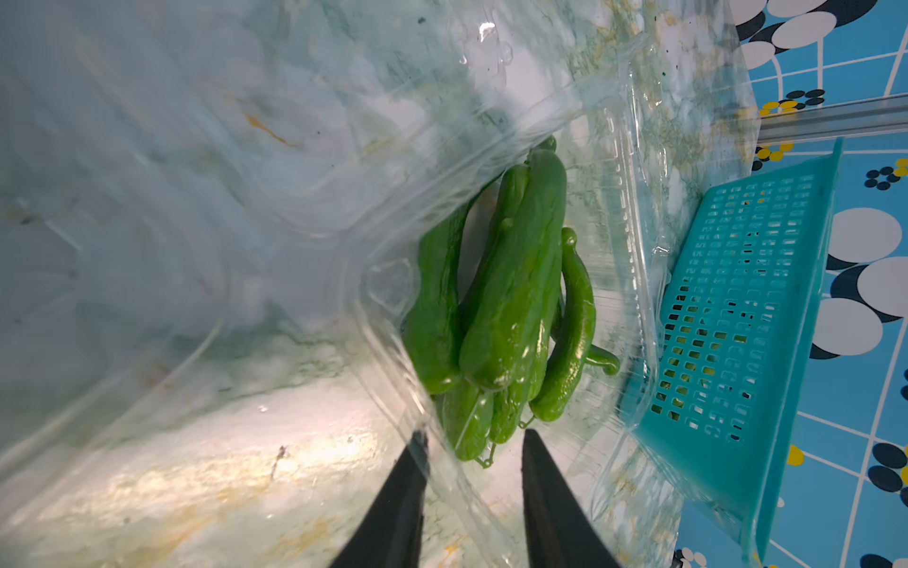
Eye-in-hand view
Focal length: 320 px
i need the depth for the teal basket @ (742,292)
0.272 m.
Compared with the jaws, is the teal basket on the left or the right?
The answer is right.
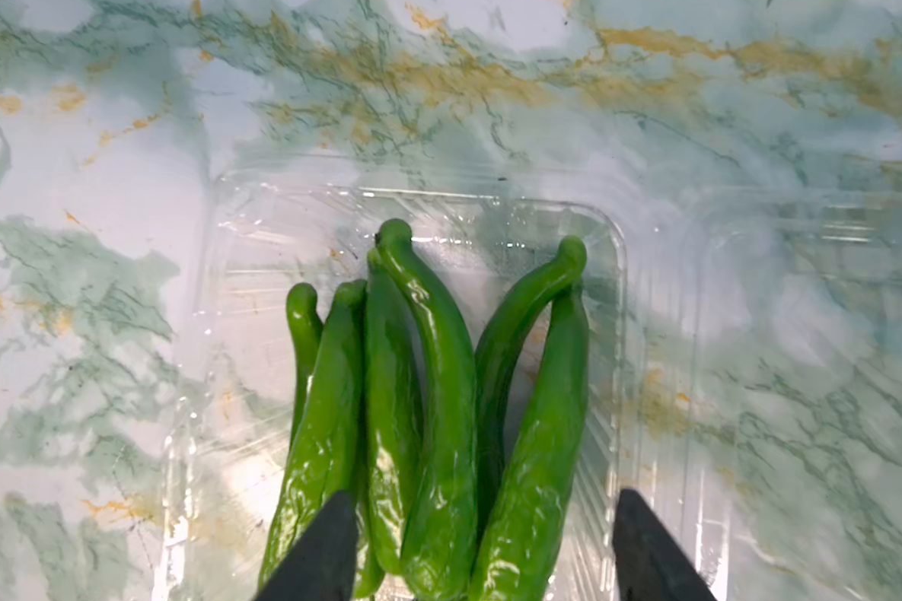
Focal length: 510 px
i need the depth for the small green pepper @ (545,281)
0.181 m.
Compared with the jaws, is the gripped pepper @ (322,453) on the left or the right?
The answer is left.
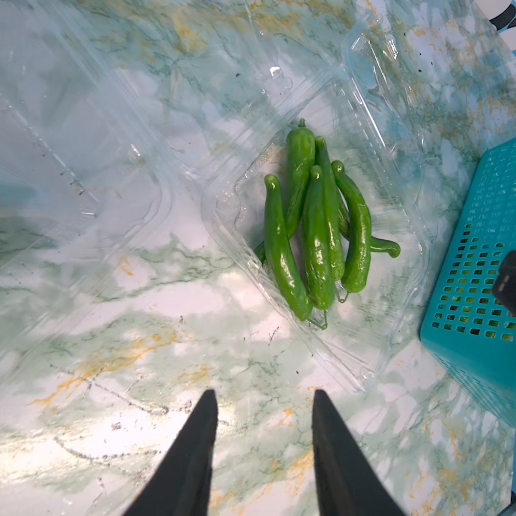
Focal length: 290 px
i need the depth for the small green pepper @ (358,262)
0.226 m.
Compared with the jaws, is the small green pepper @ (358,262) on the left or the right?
The answer is right.
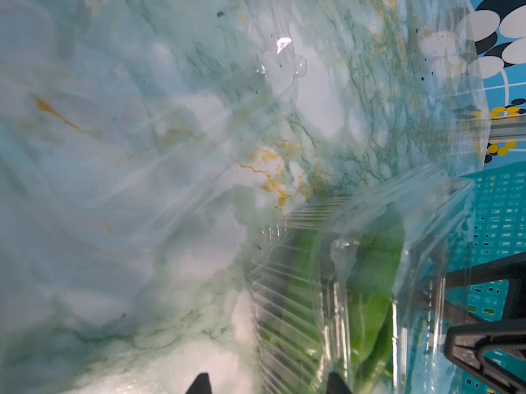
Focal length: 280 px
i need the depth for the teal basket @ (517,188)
0.314 m.
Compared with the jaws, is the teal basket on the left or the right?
The answer is right.
